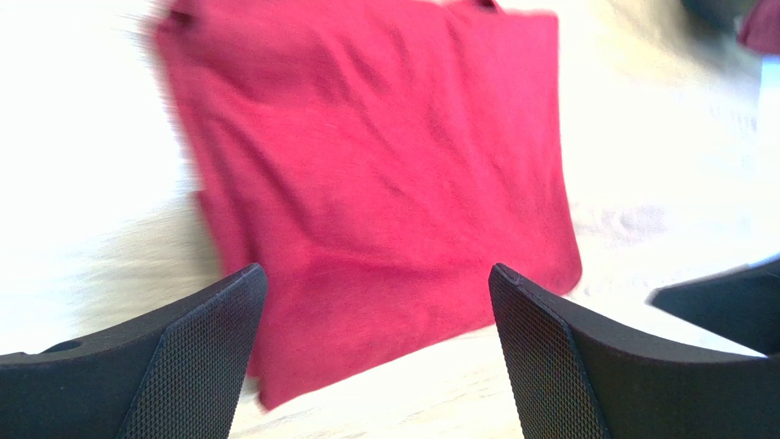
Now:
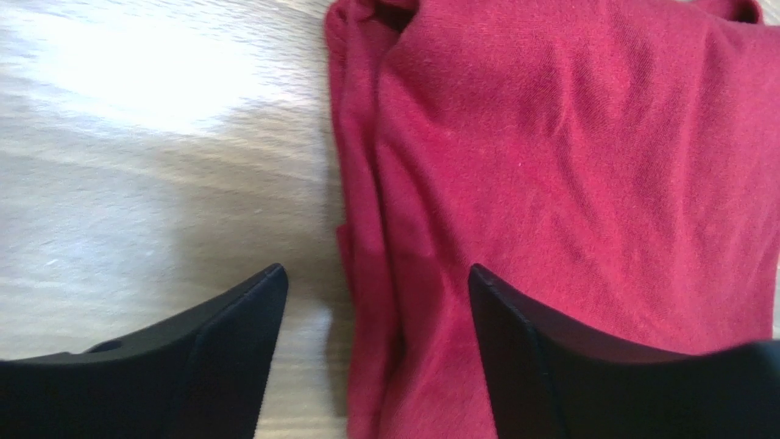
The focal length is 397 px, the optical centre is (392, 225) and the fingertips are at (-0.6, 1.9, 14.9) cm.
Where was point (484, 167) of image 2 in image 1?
[301, 130]
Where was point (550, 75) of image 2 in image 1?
[325, 53]
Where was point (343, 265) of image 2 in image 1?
[208, 226]
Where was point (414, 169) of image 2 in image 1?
[244, 137]
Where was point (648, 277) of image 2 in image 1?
[460, 201]
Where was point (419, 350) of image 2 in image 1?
[278, 279]
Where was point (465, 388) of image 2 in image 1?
[325, 305]
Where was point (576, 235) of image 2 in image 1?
[391, 174]
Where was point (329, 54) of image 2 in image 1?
[164, 62]
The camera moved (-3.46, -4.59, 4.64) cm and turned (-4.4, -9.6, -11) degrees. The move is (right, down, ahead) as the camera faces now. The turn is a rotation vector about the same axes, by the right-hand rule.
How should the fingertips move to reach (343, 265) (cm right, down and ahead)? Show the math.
In image 1: (208, 226)
Lens distortion: small
Without the rotation = (208, 226) rotated by (4.4, 9.6, 11) degrees = (288, 169)
Disparity in y = 169 - 265 = -96 px
Pixels from centre = 169 - 225 = -56 px
Depth = (focal length · move down - pixels from centre · move ahead) / disparity = (397 · (-4.59) - (-56) · 4.64) / (-96) = (-1822.23 - (-259.84)) / (-96) = -1562.39 / (-96) = 16.3 cm
Right of the camera = (x - centre x) · depth / focal length = (343 - 392) · 16.3 / 397 = -2.0 cm
Down from the camera = (y - centre y) · depth / focal length = (265 - 225) · 16.3 / 397 = 1.6 cm
From the fingertips = (right, down, depth) - fingertips = (-2.0, 1.6, 16.3) - (-0.6, 1.9, 14.9) = (-1.4, -0.3, 1.4) cm
Would closing now pinch that exact spot? maybe
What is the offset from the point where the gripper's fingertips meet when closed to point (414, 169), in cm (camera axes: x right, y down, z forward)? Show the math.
In image 1: (244, 137)
Lens distortion: small
Without the rotation = (244, 137) rotated by (4.4, 9.6, 11) degrees = (335, 89)
Disparity in y = 89 - 169 = -80 px
Pixels from centre = 89 - 225 = -136 px
Depth = (focal length · move down - pixels from centre · move ahead) / disparity = (397 · (-4.59) - (-136) · 4.64) / (-80) = (-1822.23 - (-631.04)) / (-80) = -1191.19 / (-80) = 14.9 cm
Right of the camera = (x - centre x) · depth / focal length = (414 - 392) · 14.9 / 397 = 0.8 cm
Down from the camera = (y - centre y) · depth / focal length = (169 - 225) · 14.9 / 397 = -2.1 cm
From the fingertips = (right, down, depth) - fingertips = (0.8, -2.1, 14.9) - (-0.6, 1.9, 14.9) = (1.4, -4.0, 0.0) cm
Would closing now pinch that exact spot? no
